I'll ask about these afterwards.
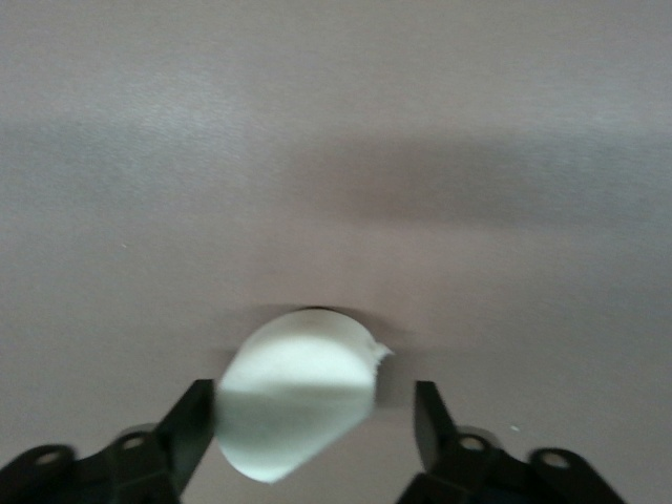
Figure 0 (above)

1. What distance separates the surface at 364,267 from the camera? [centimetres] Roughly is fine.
15 cm
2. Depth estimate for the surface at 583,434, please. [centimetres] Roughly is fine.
16 cm
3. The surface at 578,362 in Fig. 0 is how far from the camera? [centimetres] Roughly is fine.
15 cm
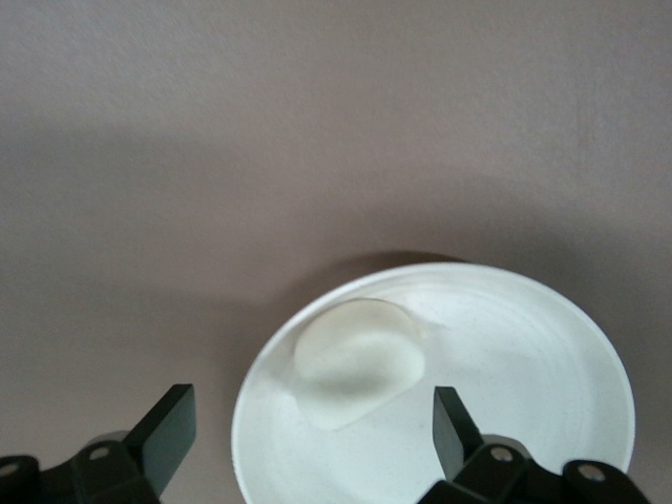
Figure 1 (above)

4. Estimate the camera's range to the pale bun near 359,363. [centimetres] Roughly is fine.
20 cm
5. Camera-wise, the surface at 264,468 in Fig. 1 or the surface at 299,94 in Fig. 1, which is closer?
the surface at 299,94 in Fig. 1
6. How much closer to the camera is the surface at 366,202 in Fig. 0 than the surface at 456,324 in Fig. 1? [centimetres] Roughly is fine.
6 cm
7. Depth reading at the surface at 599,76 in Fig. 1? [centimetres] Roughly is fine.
18 cm
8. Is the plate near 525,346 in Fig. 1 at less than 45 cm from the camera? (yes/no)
yes
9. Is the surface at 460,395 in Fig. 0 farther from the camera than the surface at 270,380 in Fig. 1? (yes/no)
no
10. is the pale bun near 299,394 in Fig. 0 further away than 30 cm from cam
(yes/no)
no
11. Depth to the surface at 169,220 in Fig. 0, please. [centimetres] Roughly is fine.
15 cm
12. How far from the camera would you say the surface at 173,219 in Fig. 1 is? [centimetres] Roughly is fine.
20 cm
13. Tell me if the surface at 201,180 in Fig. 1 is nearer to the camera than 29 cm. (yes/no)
yes
